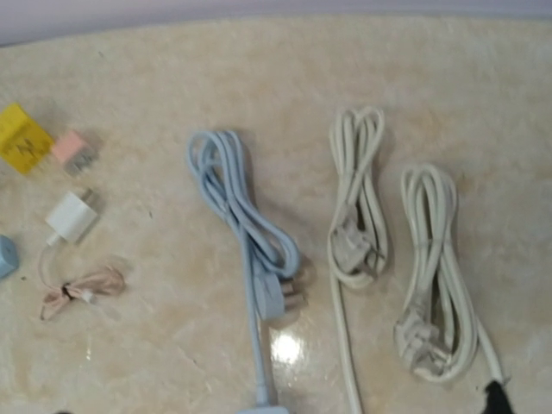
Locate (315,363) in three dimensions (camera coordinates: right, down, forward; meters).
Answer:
(0.033, 0.120, 0.327)

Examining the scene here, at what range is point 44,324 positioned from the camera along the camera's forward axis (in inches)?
16.03

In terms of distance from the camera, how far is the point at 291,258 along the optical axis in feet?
1.113

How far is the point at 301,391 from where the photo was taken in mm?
320

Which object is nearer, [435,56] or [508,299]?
[508,299]

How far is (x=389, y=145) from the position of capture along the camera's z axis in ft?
1.335

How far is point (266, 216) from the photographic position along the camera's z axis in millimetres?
403

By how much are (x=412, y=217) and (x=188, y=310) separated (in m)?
0.206

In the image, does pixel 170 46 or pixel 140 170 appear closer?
pixel 140 170

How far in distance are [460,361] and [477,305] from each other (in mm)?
52

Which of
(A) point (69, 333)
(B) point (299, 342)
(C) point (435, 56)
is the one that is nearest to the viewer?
(B) point (299, 342)

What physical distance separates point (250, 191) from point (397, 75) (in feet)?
0.653

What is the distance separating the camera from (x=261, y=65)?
507 mm

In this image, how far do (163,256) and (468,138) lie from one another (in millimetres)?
309

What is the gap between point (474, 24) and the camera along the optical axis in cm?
45.7

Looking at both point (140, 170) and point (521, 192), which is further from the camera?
point (140, 170)

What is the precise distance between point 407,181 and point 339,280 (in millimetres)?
103

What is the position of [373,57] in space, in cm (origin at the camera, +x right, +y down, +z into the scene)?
(11.2, -16.7, 46.8)

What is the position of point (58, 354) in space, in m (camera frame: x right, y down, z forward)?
(-0.205, 0.142, 0.386)

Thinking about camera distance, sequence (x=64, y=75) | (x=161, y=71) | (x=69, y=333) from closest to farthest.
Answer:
(x=69, y=333), (x=161, y=71), (x=64, y=75)

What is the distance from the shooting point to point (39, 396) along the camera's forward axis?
1.213 feet

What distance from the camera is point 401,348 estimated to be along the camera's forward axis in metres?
0.282

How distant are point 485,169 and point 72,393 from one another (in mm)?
424
